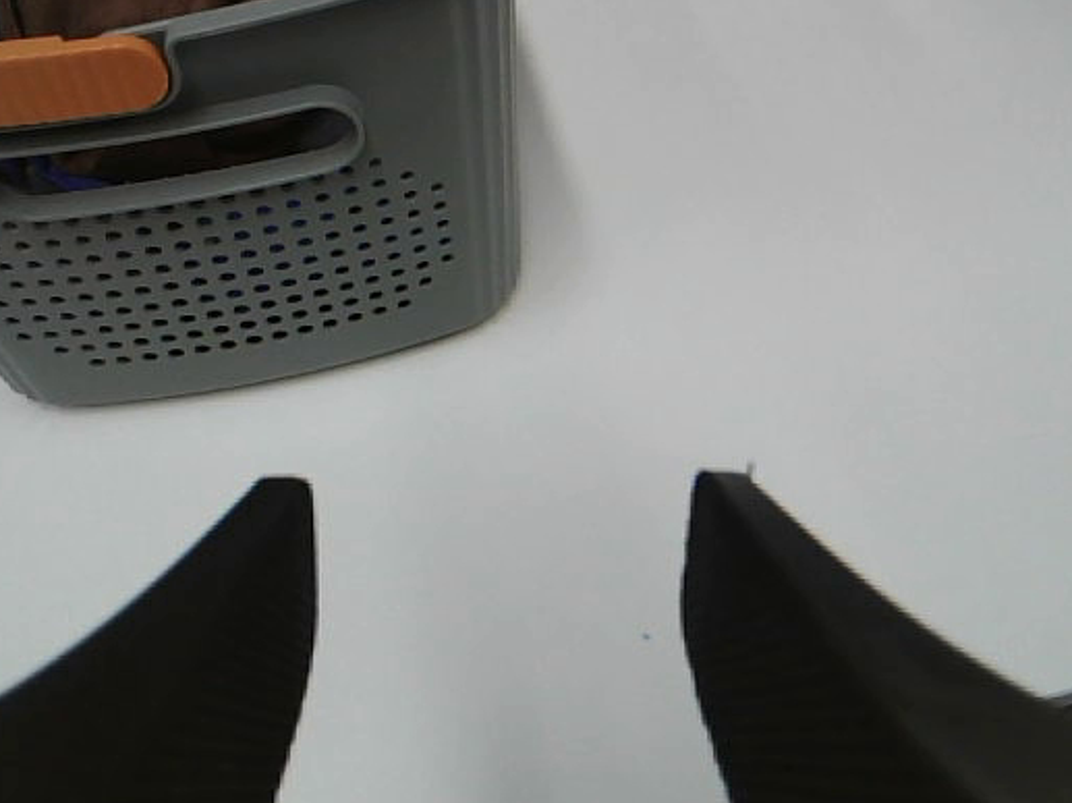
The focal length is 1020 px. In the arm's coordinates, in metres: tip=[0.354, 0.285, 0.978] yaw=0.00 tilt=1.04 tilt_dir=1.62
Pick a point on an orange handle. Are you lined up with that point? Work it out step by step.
Orange handle: at (5, 79)
Going straight down, the gripper lands: below the image
Offset right in the image ≈ -0.142 m
Offset up in the image ≈ 0.174 m
Image right, in the arm's axes = (cos(yaw), sin(yaw)) = (cos(0.00), sin(0.00)) = (1.000, 0.000)
Image up, in the arm's axes = (-sin(yaw), cos(yaw)) = (0.000, 1.000)
Move = offset right * image right + offset up * image up = -0.142 * (1.000, 0.000) + 0.174 * (0.000, 1.000) = (-0.142, 0.174) m
Goal = tip + move = (0.354, 0.285) + (-0.142, 0.174) = (0.212, 0.459) m
Length of the move = sqrt((-0.142)^2 + 0.174^2) = 0.225 m
Lined up (within 0.02 m)? 0.225 >= 0.02, so no
